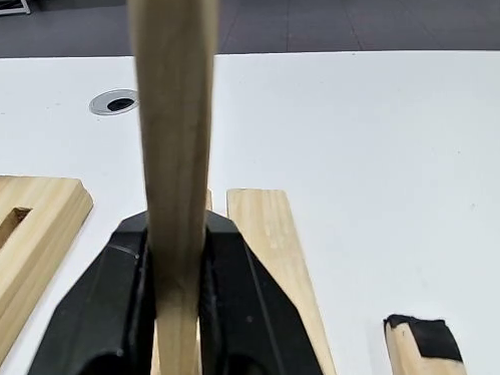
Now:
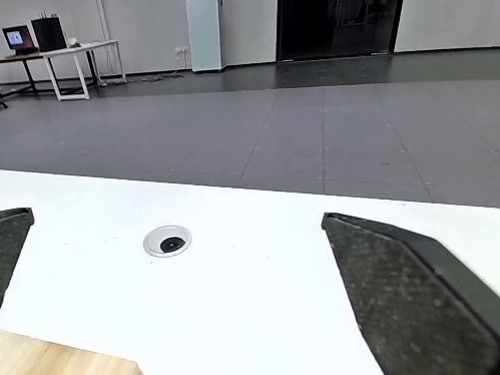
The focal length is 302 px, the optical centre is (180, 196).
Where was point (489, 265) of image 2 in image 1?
[429, 87]
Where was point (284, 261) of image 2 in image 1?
[234, 103]
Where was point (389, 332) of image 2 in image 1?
on the gripper
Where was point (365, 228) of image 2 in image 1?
on the gripper
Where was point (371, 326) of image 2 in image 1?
on the gripper
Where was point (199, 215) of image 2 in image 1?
hidden
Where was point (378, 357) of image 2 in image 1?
on the gripper
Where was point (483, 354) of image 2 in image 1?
on the gripper
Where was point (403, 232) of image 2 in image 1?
on the gripper
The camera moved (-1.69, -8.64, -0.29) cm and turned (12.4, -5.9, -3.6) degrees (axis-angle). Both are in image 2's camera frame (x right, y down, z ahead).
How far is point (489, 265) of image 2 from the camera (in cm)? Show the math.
Match in image 1: (429, 87)
Lens distortion: small
With the camera's turn undone = (429, 87) rotated by (-12.4, 5.9, 3.6) degrees = (476, 167)
Disparity in y = 167 - 265 = -98 px
Pixels from centre = 167 - 196 = -29 px
Depth = (focal length * move down - pixels from centre * move ahead) / disparity = (302 * (-8.64) - (-29) * (-0.29)) / (-98) = (-2609.28 - 8.41) / (-98) = -2617.69 / (-98) = 26.7 cm
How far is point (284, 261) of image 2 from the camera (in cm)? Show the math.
Match in image 1: (234, 103)
Lens distortion: small
With the camera's turn undone = (234, 103) rotated by (-12.4, 5.9, 3.6) degrees = (268, 174)
Disparity in y = 174 - 261 = -87 px
Pixels from centre = 174 - 196 = -22 px
Depth = (focal length * move down - pixels from centre * move ahead) / disparity = (302 * (-8.64) - (-22) * (-0.29)) / (-87) = (-2609.28 - 6.38) / (-87) = -2615.66 / (-87) = 30.1 cm
